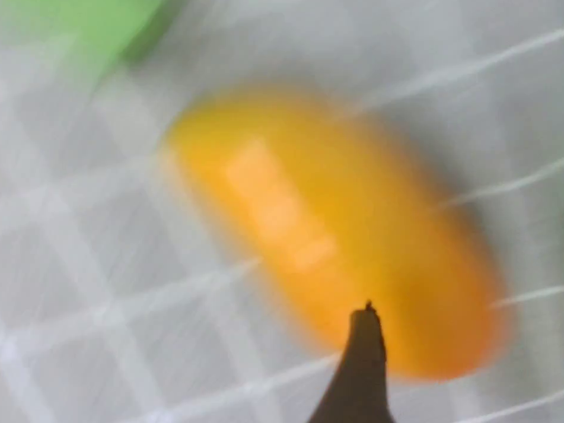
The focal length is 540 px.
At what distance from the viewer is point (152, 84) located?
19.8cm

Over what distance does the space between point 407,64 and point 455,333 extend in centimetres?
10.5

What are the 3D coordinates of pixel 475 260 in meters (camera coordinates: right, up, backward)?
(0.067, -0.017, -0.183)

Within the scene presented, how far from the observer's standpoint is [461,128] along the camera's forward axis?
0.714ft

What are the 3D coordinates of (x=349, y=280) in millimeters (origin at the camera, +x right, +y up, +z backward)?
(22, -22, -173)

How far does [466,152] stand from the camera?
0.718 ft

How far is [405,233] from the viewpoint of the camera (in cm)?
17.3

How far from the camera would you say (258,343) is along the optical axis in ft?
0.707

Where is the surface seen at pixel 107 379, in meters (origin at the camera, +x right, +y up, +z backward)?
(-0.066, -0.064, -0.207)

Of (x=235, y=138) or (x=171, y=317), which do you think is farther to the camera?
(x=171, y=317)

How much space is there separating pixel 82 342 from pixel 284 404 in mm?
83

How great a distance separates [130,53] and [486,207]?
150mm

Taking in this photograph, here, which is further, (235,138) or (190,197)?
(190,197)

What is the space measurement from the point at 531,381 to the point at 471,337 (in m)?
0.078

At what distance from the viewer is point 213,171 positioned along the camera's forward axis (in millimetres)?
173

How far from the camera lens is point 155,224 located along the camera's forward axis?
0.203 m

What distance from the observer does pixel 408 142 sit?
0.214 metres

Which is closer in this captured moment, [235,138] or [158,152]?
[235,138]

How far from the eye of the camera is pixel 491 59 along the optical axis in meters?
0.218

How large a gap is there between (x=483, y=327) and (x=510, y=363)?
0.065m

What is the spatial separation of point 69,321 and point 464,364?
0.142 metres
